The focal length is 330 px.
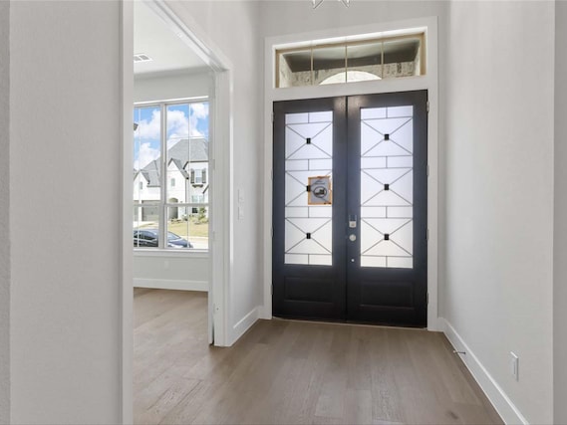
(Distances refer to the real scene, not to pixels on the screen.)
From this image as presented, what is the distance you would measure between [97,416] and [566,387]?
1.91 m

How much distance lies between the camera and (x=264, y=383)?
2168mm

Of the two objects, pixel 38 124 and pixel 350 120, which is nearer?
pixel 38 124

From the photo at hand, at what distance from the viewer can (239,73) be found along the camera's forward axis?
3.05m

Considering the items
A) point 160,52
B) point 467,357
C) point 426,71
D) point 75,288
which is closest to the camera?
point 75,288

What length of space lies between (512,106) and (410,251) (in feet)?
5.95

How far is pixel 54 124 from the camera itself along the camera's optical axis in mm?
1197

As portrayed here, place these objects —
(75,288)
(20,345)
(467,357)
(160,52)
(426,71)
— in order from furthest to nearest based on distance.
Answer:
(160,52) > (426,71) > (467,357) > (75,288) > (20,345)

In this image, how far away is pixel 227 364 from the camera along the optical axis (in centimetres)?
244

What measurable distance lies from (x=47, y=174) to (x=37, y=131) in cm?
15

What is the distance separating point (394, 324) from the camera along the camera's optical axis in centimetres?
324

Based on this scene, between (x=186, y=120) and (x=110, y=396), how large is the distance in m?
4.34

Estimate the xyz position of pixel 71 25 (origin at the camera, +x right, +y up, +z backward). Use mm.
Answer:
(-800, 708, -1263)

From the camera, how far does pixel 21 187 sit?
1.08 m

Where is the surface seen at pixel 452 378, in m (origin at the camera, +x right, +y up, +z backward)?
(1.16, -1.14, -2.22)

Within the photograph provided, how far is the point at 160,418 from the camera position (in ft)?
5.98

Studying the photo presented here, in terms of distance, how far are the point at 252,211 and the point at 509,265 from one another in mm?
2252

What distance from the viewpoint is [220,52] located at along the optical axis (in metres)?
2.63

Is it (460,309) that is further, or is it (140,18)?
(140,18)

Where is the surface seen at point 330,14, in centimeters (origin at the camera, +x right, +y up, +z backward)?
(49, 204, -338)

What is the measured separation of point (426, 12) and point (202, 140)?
3.34m

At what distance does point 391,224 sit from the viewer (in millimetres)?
3294
